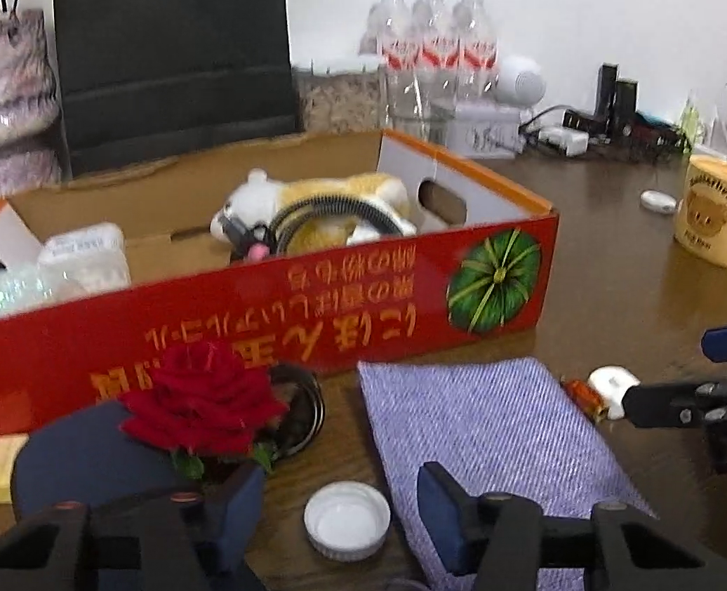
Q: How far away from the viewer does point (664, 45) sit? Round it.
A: Its depth is about 80 centimeters.
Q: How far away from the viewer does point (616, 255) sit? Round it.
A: Its depth is about 39 centimeters.
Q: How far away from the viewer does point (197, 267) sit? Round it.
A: Its depth is about 36 centimeters.
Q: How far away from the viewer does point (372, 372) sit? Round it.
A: Its depth is about 23 centimeters.
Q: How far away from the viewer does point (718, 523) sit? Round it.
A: Its depth is about 17 centimeters.
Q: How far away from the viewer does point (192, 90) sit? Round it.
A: Its depth is about 52 centimeters.
